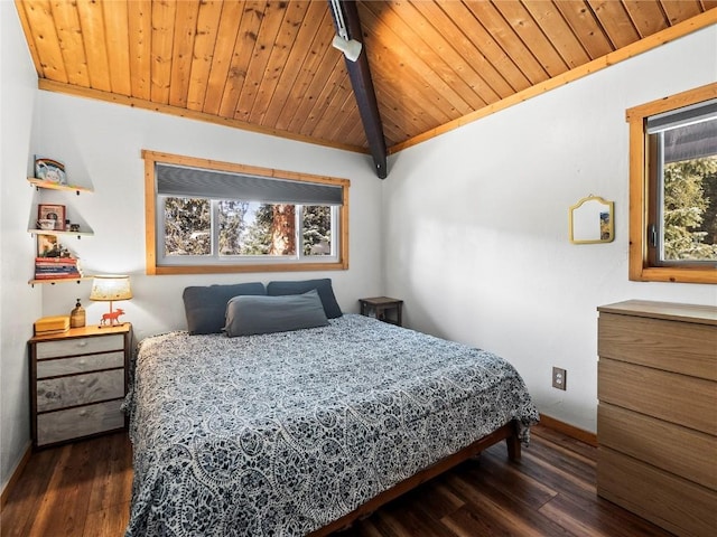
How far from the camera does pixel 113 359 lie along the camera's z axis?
88.9 inches

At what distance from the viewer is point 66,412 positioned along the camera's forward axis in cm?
212

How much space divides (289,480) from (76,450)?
1802 millimetres

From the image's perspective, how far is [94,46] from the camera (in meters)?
2.22

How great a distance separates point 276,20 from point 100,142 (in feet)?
5.20

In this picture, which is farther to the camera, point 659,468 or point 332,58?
point 332,58

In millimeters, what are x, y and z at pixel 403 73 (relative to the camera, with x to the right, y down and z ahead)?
(370, -1596, 2748)

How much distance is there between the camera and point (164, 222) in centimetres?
285

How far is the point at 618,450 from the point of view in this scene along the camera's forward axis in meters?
1.61

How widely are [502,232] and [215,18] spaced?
253cm

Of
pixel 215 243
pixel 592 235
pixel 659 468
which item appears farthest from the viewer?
pixel 215 243

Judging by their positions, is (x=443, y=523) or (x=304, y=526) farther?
(x=443, y=523)

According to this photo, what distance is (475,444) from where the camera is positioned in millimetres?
1774

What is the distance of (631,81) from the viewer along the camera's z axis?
6.46 ft

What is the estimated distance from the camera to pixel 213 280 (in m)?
2.99

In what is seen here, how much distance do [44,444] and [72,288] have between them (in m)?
1.02

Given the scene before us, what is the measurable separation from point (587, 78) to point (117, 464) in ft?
12.2

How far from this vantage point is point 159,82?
2553 millimetres

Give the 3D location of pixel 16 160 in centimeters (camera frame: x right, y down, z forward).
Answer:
(-189, -60, 186)

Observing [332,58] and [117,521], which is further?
[332,58]

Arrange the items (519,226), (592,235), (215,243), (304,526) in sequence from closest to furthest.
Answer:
1. (304,526)
2. (592,235)
3. (519,226)
4. (215,243)

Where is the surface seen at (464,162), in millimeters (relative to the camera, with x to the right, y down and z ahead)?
(935, -935, 2973)

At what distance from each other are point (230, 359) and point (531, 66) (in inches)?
108
